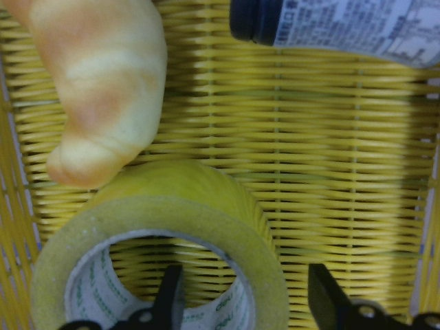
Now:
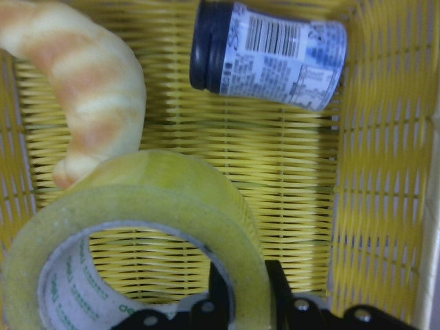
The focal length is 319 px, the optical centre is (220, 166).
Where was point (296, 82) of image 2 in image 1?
[405, 15]
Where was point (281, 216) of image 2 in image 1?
[351, 219]
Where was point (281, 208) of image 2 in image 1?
[351, 209]
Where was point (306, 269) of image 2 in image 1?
[382, 288]
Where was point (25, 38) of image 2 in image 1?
out of view
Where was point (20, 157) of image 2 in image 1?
[9, 144]
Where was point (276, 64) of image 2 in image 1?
out of view
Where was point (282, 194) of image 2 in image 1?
[353, 190]
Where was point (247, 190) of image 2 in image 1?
[305, 184]
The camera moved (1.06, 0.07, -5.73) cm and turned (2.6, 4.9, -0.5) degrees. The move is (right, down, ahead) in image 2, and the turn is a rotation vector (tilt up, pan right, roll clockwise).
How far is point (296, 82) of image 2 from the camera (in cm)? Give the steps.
Match in image 1: (405, 15)
Lens distortion: small
Corrected for the turn = (405, 15) rotated by (-2.6, -4.9, 0.5) degrees = (368, 40)
Disparity in x = 368 - 296 = 72 px
Pixels from centre = 368 - 220 = 148 px
Depth = (focal length * move right - pixels from centre * move ahead) / disparity = (319 * 1.06 - 148 * (-5.73)) / 72 = (338.14 - (-848.04)) / 72 = 1186.18 / 72 = 16.5 cm
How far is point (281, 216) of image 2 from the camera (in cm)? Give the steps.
Match in image 1: (351, 219)
Lens distortion: small
Corrected for the turn = (351, 219) rotated by (-2.6, -4.9, 0.5) degrees = (321, 233)
Disparity in x = 321 - 281 = 40 px
Pixels from centre = 321 - 220 = 101 px
Depth = (focal length * move right - pixels from centre * move ahead) / disparity = (319 * 1.06 - 101 * (-5.73)) / 40 = (338.14 - (-578.73)) / 40 = 916.87 / 40 = 22.9 cm
